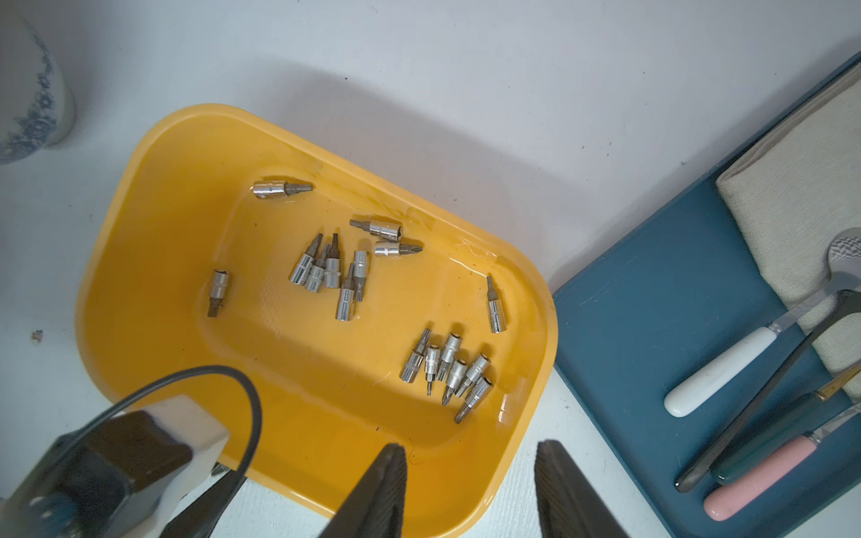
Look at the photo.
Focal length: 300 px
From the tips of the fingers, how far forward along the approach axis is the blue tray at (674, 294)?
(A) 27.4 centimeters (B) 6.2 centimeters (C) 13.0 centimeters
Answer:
(C) 13.0 centimeters
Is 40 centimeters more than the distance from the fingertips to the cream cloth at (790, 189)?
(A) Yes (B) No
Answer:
(A) Yes
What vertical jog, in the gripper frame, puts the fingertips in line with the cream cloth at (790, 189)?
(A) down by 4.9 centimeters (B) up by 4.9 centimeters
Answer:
(B) up by 4.9 centimeters
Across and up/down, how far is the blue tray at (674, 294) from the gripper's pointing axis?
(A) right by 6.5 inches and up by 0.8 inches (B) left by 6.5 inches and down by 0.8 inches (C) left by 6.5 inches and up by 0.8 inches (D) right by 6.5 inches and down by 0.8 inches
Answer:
(D) right by 6.5 inches and down by 0.8 inches
